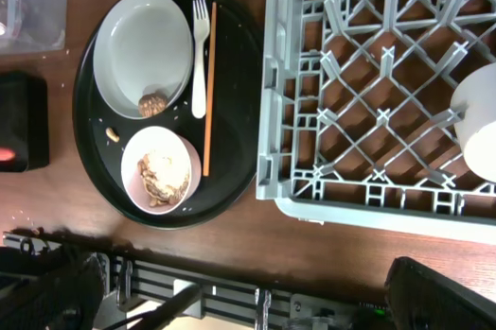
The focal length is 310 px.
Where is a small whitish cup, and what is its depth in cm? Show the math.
Pixel: (154, 137)
Edges: (129, 141), (186, 197)
Size in pixels = √((186 - 129)² + (197 - 141)²) = 80 px
Actual size ≈ 11.9 cm
Distance = focal length × actual size / size in pixels = 310 × 11.9 / 80 = 46.1 cm
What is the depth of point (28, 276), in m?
0.434
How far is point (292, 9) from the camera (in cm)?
33.4
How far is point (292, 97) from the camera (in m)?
0.376
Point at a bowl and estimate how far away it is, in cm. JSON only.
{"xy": [144, 45], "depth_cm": 47.7}
